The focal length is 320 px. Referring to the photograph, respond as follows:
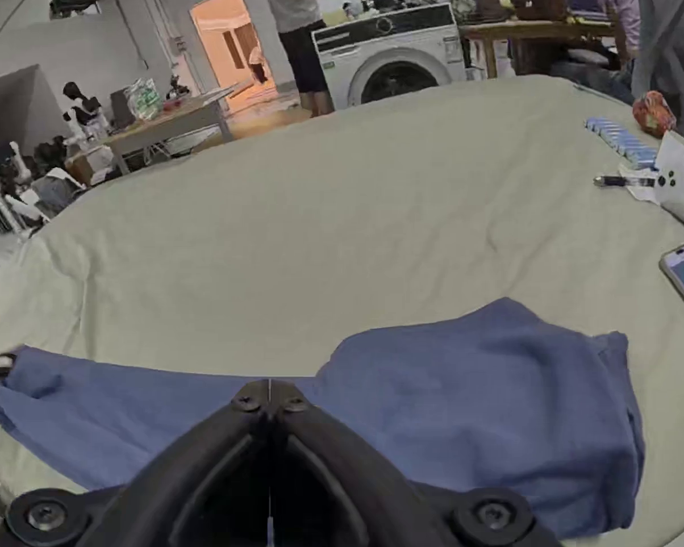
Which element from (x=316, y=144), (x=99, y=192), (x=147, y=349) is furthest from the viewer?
(x=99, y=192)

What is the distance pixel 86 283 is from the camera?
1.467ft

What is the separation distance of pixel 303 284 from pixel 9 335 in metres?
0.565

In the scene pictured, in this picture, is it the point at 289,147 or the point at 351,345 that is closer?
the point at 351,345

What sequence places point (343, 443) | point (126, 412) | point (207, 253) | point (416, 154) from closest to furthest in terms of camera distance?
point (343, 443) → point (126, 412) → point (207, 253) → point (416, 154)

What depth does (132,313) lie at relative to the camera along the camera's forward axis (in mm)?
359

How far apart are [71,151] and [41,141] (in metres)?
0.972

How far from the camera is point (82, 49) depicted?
3.151 m

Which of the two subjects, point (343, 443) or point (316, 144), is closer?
point (343, 443)

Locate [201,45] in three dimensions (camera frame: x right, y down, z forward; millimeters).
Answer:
(-2478, -4359, 4688)

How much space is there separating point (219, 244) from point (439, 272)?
31.5cm

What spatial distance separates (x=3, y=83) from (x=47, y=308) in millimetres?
5200

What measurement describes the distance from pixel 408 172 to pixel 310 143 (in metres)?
0.345

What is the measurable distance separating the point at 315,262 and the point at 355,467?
0.308 meters

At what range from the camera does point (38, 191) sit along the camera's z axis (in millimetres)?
1442

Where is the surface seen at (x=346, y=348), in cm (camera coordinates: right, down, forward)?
(0.5, 6.3, 26.9)

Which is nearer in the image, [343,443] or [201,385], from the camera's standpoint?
[343,443]

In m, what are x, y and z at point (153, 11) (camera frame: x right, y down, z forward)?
(-3.155, -4.783, 3.787)

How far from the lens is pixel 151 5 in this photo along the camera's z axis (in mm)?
3732

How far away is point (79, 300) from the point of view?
1.346 ft

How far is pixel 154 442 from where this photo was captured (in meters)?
0.206

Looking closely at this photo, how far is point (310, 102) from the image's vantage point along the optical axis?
1.961 meters

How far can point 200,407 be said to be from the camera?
0.226m
